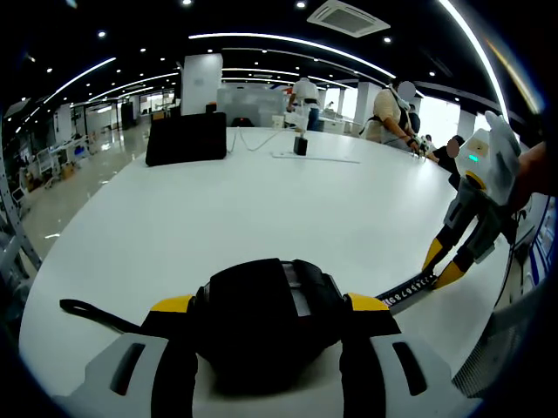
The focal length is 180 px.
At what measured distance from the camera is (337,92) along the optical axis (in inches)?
194.70

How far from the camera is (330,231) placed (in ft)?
0.836

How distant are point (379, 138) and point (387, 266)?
4.916 feet

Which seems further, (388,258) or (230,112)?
(230,112)

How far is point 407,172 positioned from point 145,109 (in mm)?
6395

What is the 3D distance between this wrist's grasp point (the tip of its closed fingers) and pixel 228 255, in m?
0.104

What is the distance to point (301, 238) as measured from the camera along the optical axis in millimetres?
239

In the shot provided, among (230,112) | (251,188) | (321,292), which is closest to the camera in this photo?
(321,292)

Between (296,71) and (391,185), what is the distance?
6.201m

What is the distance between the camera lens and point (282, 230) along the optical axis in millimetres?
248

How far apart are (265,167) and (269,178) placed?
0.226ft

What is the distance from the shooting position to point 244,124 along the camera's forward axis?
110.1cm

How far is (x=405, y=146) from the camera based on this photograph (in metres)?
1.261

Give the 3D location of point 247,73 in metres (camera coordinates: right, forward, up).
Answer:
(-0.926, 4.797, 4.590)

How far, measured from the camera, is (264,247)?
0.715 feet

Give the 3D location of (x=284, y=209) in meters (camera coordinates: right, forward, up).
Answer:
(0.015, 0.293, 0.004)

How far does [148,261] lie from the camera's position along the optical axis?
0.175m

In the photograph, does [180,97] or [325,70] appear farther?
[325,70]

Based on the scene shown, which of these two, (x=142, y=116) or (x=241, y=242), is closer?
(x=241, y=242)

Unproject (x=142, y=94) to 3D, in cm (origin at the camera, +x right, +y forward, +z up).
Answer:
(-420.7, 379.7, 373.8)

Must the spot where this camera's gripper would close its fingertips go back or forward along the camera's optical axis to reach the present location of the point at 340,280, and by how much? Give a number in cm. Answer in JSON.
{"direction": "forward", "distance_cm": 6.7}

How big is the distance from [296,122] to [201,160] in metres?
0.672

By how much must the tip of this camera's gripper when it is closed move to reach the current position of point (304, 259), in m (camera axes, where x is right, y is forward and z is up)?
(0.031, 0.092, 0.003)

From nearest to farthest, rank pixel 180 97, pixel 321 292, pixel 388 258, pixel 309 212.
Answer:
pixel 321 292 < pixel 388 258 < pixel 309 212 < pixel 180 97

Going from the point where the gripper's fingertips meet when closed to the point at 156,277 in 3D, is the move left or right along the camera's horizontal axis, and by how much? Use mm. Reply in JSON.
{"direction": "left", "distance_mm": 131}

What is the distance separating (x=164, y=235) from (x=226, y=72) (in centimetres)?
658.3

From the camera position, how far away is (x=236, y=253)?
206mm
